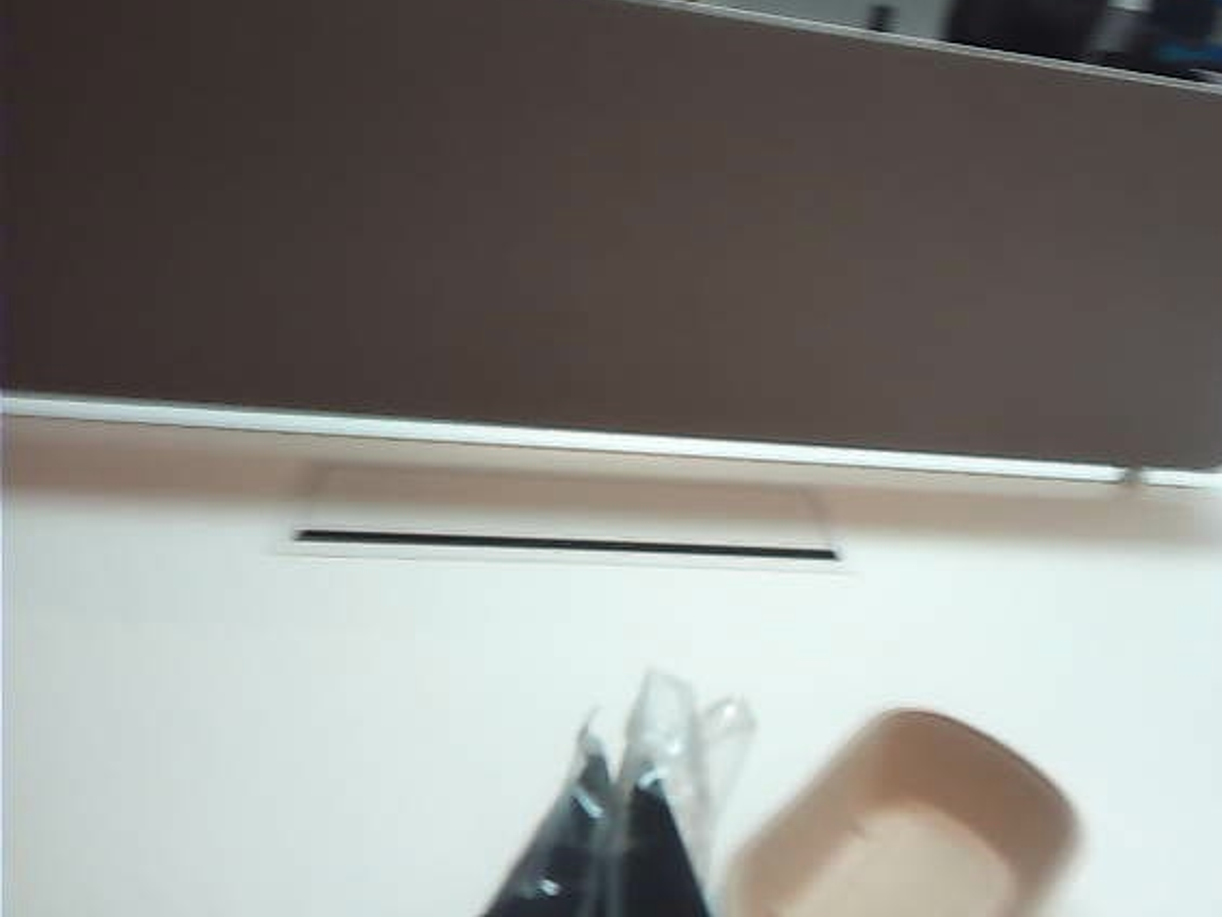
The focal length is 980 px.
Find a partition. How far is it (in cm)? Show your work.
Position in the image: (652, 228)
Opposite edges: (633, 430), (695, 11)
Size in pixels = √((695 - 633)² + (430 - 11)²) = 424 px
True size ≈ 32.1 cm
Distance = focal length · true size / size in pixels = 980 · 32.1 / 424 = 74.2 cm
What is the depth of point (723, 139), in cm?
68.7
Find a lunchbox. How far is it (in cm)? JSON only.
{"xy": [909, 831], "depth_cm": 50.1}
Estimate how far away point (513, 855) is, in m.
0.457
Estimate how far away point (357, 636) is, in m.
0.569
